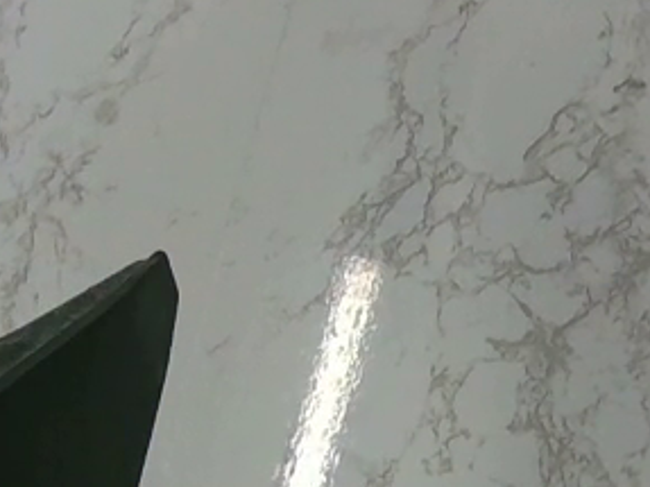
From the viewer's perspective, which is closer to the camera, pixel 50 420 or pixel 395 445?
pixel 50 420

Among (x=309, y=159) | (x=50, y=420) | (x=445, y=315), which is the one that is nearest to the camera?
(x=50, y=420)

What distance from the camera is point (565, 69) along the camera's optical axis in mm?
361

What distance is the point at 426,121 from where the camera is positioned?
0.380 metres

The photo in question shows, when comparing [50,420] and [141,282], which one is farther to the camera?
[141,282]

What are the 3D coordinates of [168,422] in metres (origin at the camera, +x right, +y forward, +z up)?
(-0.067, 0.404, -0.077)

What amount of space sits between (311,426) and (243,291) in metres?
0.066

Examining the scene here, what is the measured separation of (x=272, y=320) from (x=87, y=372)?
27.5cm

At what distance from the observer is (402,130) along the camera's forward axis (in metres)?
0.383

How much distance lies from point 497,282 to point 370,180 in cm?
7.1

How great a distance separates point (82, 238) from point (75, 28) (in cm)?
10.7

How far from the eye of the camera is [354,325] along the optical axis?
38.0 cm

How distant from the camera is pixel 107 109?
1.435 feet

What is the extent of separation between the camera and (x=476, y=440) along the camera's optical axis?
0.355 metres

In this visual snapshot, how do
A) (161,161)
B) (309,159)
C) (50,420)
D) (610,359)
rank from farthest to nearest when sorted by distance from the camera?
(161,161) > (309,159) > (610,359) > (50,420)

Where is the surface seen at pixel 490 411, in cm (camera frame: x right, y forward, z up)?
(6.6, 35.5, -6.6)

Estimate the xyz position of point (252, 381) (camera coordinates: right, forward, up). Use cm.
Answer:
(-3.0, 39.2, -5.8)

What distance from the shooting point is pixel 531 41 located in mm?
368

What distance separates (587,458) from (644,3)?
0.187 metres

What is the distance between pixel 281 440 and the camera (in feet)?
1.261

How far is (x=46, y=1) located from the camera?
1.509 feet

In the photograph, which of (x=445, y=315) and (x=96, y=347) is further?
(x=445, y=315)
